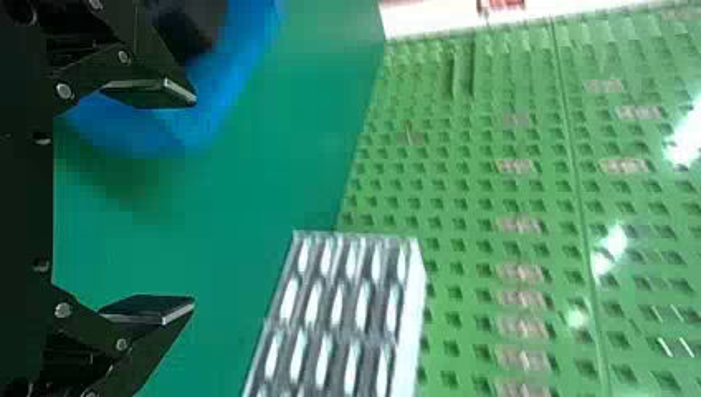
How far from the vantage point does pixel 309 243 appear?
0.61 m

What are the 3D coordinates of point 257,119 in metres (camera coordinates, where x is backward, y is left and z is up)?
(-0.534, 0.142, 0.122)

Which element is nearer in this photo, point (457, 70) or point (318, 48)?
point (318, 48)

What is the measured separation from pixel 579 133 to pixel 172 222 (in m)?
0.82

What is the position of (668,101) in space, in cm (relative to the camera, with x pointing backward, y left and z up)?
(-76.3, -68.4, 21.6)

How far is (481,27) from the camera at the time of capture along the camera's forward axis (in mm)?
1101

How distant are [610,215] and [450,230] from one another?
292mm

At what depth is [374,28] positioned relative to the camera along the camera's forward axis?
42.21 inches

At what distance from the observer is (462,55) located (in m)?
1.05

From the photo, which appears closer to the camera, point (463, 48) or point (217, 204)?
point (217, 204)

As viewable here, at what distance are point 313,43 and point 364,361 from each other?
0.58 metres

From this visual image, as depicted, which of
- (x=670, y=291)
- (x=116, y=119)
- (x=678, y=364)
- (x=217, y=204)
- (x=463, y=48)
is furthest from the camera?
(x=463, y=48)

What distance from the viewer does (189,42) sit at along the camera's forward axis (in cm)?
31.4

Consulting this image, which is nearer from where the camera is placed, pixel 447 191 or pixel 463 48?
pixel 447 191

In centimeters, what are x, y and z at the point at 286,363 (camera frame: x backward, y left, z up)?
(-50.1, 9.2, -22.7)

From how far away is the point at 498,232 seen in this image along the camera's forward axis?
0.70 m

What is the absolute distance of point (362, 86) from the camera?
0.98m

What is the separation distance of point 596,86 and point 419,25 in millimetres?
763

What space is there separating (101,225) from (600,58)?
1.10m

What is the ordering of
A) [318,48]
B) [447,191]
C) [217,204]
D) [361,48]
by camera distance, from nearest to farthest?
[217,204]
[318,48]
[447,191]
[361,48]

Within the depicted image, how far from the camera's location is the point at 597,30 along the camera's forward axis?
95.2 cm

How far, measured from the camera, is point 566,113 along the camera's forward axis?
821 mm

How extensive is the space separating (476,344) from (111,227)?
1.816 ft
